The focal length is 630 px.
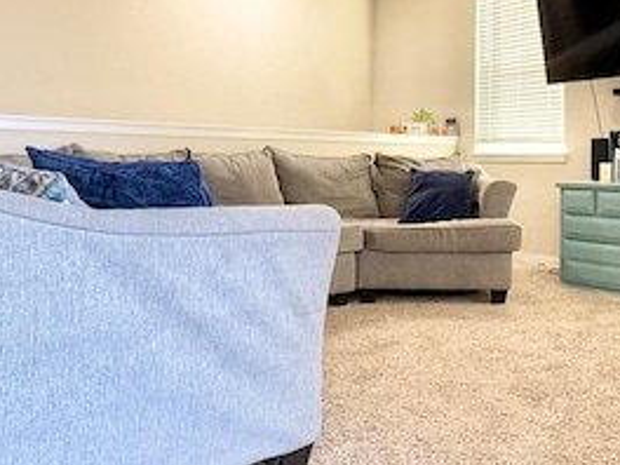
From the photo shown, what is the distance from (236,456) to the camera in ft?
5.03

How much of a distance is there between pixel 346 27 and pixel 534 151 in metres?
2.24

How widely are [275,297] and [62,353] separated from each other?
0.46 metres

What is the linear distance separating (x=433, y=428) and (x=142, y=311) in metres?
1.02

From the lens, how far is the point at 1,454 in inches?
48.2

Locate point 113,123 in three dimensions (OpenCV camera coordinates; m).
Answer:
(-1.25, -0.74, 4.25)

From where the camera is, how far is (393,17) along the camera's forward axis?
5.95 m

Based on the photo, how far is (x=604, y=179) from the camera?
408 cm

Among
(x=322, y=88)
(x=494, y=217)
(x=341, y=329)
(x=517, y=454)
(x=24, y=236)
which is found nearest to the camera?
(x=24, y=236)

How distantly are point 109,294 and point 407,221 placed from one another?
287 centimetres

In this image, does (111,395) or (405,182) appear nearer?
(111,395)

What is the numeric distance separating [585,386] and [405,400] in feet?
2.19

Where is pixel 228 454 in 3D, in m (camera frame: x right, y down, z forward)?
(-0.17, 0.49, 1.52)

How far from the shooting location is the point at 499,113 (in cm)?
516

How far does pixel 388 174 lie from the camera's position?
14.8 ft

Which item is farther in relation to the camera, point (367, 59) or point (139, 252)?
point (367, 59)

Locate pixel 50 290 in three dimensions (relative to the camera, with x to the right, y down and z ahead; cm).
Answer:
(-45, 9, 121)

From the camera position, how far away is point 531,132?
16.2ft

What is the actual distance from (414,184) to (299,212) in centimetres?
265

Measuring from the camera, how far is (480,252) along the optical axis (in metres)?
3.60

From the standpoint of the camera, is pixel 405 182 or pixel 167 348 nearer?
pixel 167 348

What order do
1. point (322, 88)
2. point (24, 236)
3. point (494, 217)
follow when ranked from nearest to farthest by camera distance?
point (24, 236), point (494, 217), point (322, 88)

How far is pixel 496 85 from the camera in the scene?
5139mm
